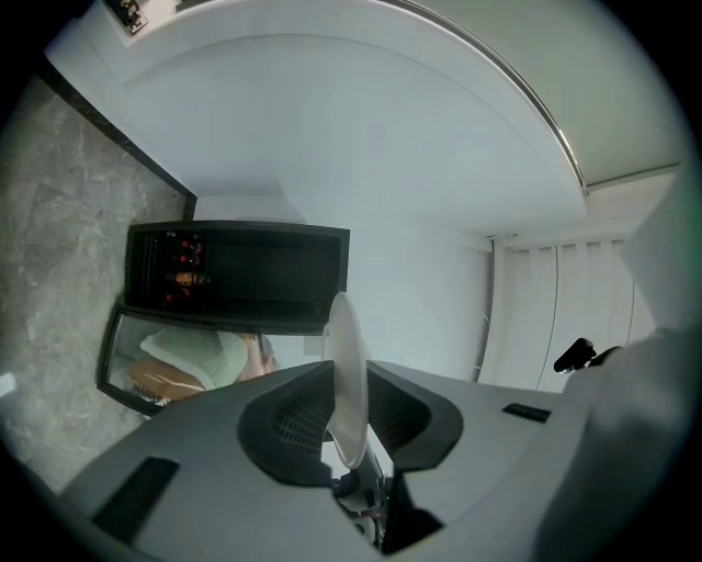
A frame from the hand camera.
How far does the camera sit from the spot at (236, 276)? 76.5 centimeters
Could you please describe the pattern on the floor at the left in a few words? Mottled grey, like stone
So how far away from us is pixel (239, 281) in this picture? 77.2 centimeters
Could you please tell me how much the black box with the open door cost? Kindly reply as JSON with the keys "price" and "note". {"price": null, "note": "I'm sorry, but the price can't be told from the photo."}
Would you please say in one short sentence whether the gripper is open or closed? The gripper is closed around a thin, pale object.
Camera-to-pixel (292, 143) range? 49.6 centimeters
